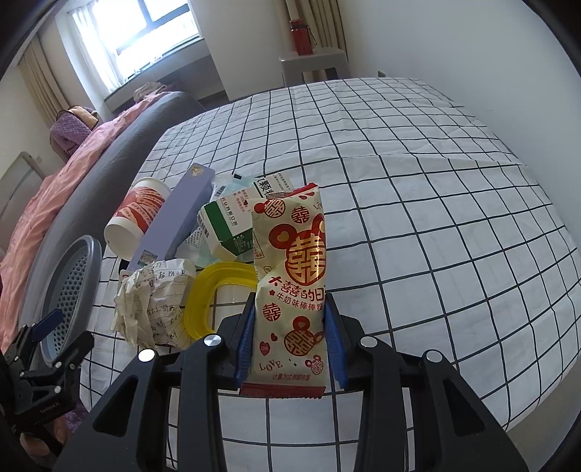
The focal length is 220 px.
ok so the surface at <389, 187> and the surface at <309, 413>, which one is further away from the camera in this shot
surface at <389, 187>
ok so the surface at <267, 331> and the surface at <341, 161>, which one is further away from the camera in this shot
surface at <341, 161>
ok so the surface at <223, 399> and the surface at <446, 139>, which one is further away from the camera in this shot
surface at <446, 139>
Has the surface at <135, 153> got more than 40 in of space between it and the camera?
no
